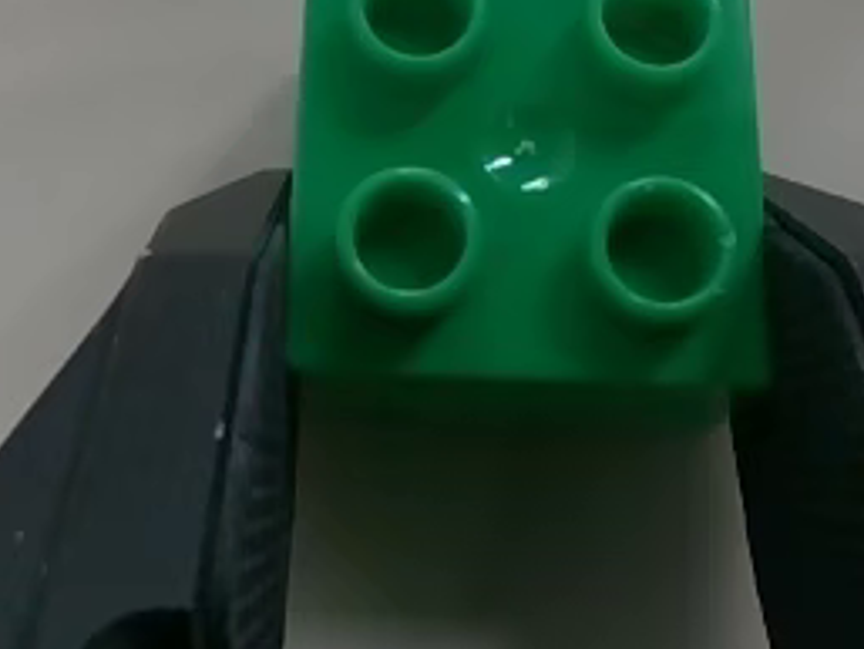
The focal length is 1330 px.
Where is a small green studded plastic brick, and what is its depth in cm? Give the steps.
Location: (529, 186)
Endpoints: (296, 170), (759, 189)
Size in pixels = √((759 - 296)² + (189 - 170)²) = 463 px
Real size ≈ 3.1 cm
Depth = focal length × real size / size in pixels = 1330 × 3.1 / 463 = 8.9 cm
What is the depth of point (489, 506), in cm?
8.8
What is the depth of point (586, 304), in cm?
8.5
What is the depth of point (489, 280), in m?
0.086
